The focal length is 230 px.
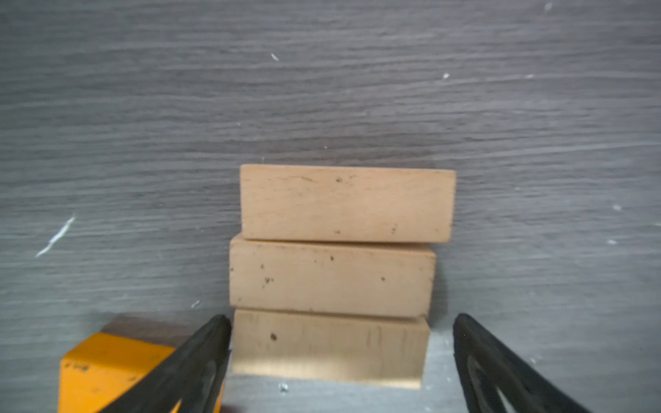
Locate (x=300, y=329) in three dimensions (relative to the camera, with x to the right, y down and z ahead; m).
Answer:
(-0.014, 0.047, 0.088)

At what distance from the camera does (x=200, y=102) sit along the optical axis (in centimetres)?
8.9

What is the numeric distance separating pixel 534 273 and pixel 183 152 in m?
0.156

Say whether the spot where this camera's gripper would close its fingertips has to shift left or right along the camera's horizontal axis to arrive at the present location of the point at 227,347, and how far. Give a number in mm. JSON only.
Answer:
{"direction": "left", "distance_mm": 45}

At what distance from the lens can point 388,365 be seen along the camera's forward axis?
0.296 ft

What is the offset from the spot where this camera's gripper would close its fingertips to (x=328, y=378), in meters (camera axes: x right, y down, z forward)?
(-0.003, 0.016, -0.004)

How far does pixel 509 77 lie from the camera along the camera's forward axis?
0.298 ft

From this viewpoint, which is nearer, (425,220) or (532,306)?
(425,220)

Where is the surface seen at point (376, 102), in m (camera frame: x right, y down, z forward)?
(0.015, -0.035, 0.090)

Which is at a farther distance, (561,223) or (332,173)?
(561,223)

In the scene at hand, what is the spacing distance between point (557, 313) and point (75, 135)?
215mm

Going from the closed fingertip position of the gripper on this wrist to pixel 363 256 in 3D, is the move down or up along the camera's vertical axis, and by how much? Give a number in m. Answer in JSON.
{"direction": "up", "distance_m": 0.031}

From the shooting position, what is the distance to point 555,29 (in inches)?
3.50

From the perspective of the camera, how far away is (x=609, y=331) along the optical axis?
0.107 m

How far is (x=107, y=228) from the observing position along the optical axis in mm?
94

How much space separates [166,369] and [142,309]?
1.92 inches

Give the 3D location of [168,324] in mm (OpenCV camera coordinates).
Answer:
(-74, 52, 101)

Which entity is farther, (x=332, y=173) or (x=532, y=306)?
(x=532, y=306)

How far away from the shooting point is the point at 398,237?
8.3 centimetres

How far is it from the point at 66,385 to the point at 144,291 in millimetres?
37

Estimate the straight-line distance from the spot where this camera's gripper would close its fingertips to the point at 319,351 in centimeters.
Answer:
0.9

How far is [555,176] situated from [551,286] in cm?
4.6

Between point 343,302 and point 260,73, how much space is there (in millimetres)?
87

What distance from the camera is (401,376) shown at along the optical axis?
0.297 ft

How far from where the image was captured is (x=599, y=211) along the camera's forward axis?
0.099m
